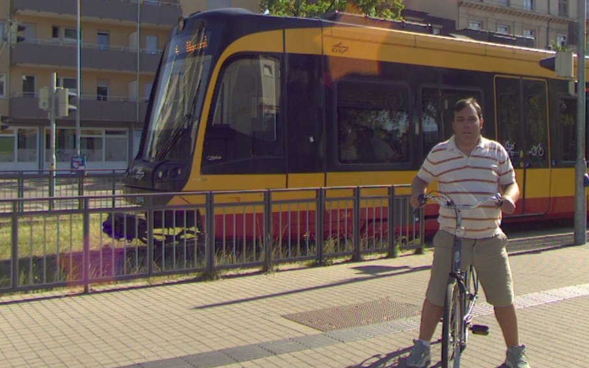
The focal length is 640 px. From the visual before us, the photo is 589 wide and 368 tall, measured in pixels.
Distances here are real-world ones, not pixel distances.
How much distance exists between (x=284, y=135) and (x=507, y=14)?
5406cm

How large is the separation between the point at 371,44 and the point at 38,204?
5433 mm

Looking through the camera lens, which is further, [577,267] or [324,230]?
[324,230]

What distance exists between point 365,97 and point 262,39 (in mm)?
1988

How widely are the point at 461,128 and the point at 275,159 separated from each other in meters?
4.70

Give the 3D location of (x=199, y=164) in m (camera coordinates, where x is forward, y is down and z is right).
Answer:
(8.01, -0.24, -1.20)

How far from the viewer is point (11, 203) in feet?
47.5

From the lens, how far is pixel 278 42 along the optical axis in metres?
8.59

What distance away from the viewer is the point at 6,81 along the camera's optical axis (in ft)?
110

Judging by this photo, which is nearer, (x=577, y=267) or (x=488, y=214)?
(x=488, y=214)

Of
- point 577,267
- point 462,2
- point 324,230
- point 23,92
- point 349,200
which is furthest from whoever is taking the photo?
point 462,2

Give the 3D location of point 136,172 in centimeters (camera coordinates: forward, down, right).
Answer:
(771, -13, -194)

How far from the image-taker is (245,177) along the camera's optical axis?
836 cm

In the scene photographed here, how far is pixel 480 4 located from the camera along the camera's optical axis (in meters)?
55.1

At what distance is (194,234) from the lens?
8129 millimetres

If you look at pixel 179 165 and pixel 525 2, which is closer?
pixel 179 165

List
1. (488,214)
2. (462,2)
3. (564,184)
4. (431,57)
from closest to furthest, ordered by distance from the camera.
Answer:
(488,214)
(431,57)
(564,184)
(462,2)

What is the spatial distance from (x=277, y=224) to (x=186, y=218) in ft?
3.92

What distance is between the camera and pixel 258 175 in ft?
27.7

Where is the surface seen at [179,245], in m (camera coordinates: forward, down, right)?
(9.22, 0.86, -1.67)

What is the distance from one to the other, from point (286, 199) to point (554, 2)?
198 feet

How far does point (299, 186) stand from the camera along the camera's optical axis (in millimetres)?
8813

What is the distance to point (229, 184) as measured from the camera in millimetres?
8298
